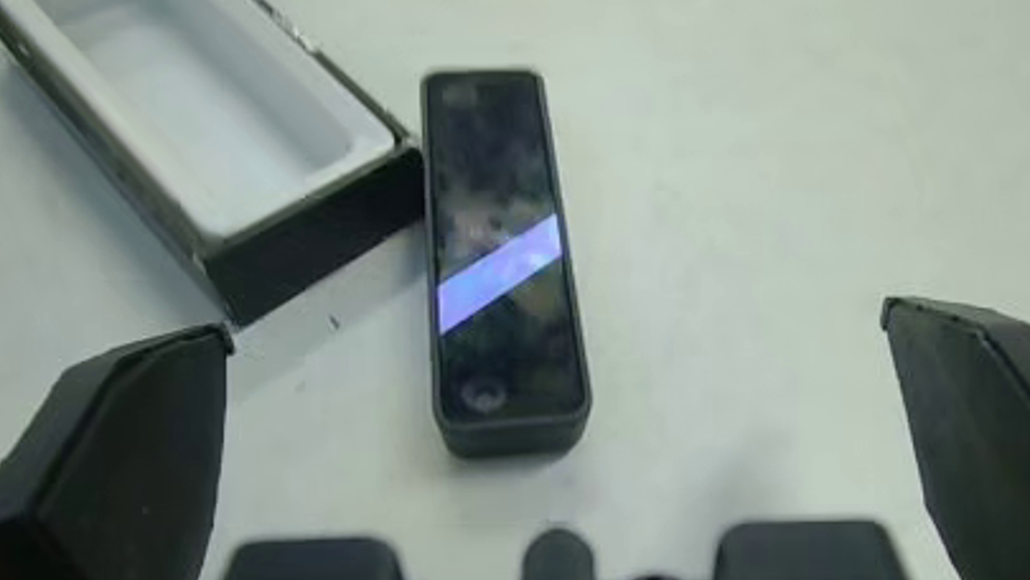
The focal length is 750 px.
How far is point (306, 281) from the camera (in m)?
0.15
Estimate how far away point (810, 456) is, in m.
0.14
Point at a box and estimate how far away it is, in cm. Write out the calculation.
Location: (240, 141)
Edges: (107, 166), (284, 18)
Size in the image = sqrt((284 - 107)^2 + (166 - 18)^2) = 231 px
Real size: about 4.9 cm
Depth = focal length * real size / size in the image = 750 * 4.9 / 231 = 15.9 cm
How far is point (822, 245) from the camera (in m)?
0.17
